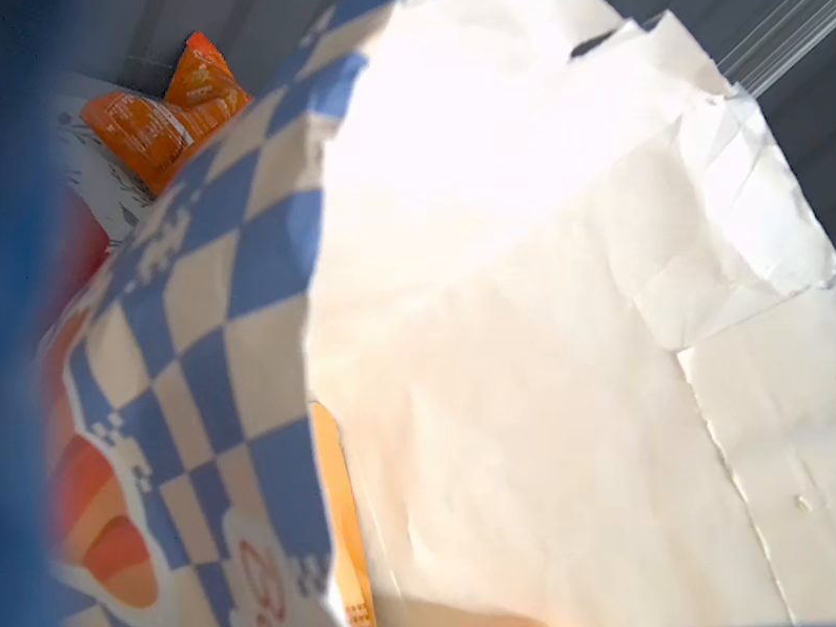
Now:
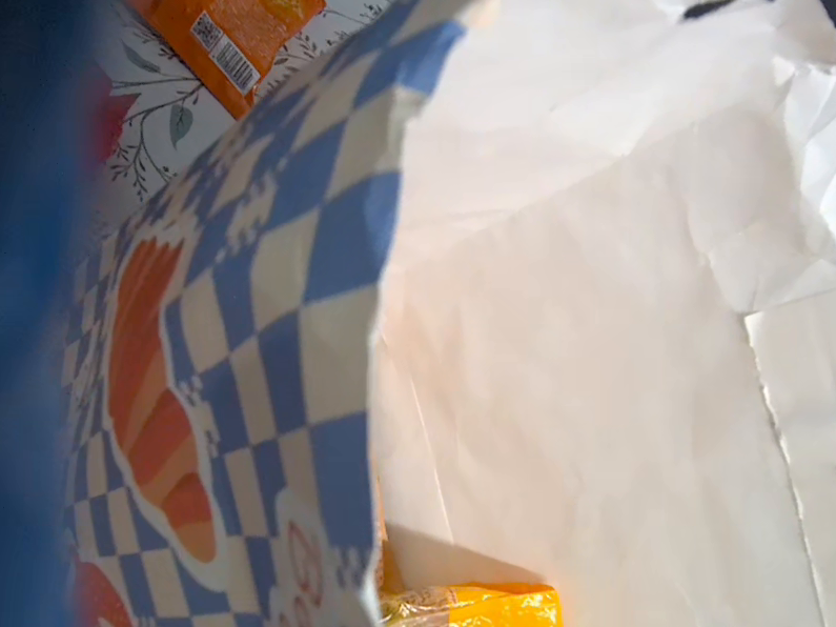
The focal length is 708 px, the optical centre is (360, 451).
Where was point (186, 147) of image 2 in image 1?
hidden
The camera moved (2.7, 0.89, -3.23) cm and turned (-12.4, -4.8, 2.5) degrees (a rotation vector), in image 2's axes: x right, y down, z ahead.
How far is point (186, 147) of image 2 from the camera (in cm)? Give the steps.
Same point in image 1: hidden, so can't triangulate
Depth by eye ≈ 44.9 cm
